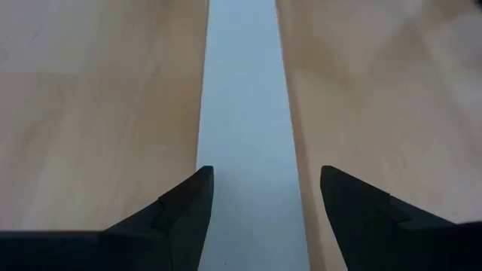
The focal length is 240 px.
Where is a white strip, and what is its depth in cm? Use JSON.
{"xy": [257, 239], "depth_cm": 10.7}
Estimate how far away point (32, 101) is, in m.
0.117
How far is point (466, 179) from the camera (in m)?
0.141
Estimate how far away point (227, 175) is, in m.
0.117
